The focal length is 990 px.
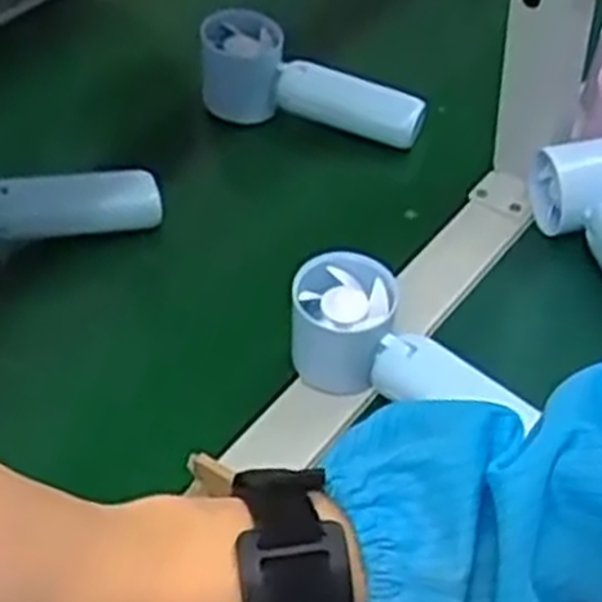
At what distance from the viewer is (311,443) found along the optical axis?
1.755ft

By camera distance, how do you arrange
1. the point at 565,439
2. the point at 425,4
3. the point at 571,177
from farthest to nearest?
1. the point at 425,4
2. the point at 571,177
3. the point at 565,439

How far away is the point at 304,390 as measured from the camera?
1.791ft

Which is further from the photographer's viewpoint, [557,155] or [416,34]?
[416,34]

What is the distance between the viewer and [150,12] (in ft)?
4.406

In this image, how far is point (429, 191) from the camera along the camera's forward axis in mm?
728

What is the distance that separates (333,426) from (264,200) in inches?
10.55

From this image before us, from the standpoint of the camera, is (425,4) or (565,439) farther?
(425,4)

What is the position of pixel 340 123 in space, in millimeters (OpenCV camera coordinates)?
(30, -121, 716)

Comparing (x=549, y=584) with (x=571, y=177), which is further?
(x=571, y=177)

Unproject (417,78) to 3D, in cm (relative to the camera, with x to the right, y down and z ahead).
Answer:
(16.0, -29.2, 136.3)

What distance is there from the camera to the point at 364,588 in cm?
31.7

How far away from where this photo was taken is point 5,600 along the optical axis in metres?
0.263

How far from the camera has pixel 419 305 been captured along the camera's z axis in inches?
25.94

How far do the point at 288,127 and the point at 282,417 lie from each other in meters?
0.267

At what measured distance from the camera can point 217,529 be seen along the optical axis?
1.029ft

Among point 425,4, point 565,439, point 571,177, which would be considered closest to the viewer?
point 565,439

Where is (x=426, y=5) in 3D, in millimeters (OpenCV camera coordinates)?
(160, -357, 1271)

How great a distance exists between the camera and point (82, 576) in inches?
10.98

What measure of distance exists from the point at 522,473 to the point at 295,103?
18.30 inches

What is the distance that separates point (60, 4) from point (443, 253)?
18.03 inches

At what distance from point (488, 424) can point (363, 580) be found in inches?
2.80

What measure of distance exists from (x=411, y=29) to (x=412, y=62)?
4.9cm
